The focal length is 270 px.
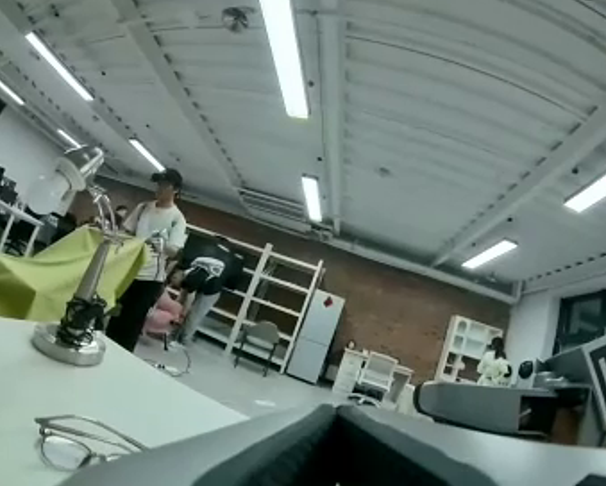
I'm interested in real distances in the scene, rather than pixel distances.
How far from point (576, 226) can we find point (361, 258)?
3445 millimetres

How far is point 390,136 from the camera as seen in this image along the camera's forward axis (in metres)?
2.53

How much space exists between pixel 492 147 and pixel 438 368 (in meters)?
3.78

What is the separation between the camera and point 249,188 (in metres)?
4.91

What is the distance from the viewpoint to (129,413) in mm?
343

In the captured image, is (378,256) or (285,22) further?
(378,256)

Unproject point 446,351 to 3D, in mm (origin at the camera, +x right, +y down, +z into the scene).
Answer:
(2541, 1922, 4163)

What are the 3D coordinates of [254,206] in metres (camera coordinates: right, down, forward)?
(-0.907, -0.692, 5.044)

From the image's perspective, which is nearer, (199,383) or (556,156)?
(556,156)

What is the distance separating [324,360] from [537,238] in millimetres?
3655

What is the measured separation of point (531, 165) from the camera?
6.425ft

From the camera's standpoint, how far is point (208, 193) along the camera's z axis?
540.6 cm

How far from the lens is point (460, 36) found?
132.3 cm

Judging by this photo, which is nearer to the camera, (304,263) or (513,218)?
(513,218)

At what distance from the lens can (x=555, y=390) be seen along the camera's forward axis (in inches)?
4.88

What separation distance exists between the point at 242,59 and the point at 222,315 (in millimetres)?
3857

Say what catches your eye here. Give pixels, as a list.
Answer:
- glasses (86, 442)

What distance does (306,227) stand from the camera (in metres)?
4.91
